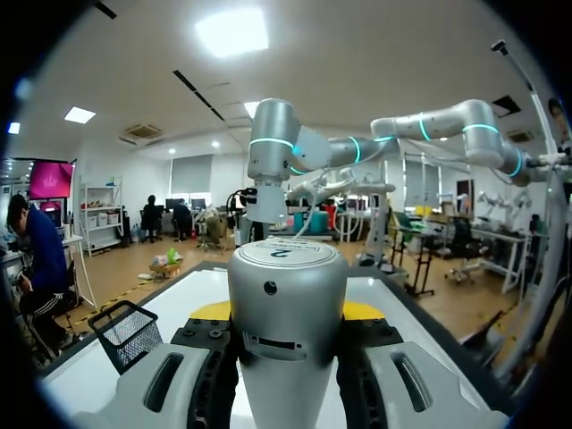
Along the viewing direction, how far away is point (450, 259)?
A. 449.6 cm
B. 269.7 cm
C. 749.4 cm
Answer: B.
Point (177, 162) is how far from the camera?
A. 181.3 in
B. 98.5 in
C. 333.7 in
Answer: A.
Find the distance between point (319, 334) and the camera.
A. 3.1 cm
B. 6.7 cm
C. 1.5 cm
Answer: B.
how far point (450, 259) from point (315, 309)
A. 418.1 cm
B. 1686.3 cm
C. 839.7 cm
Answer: A.
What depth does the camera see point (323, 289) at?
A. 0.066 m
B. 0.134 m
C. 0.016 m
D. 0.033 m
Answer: A.
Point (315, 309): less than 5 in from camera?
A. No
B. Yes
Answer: B.
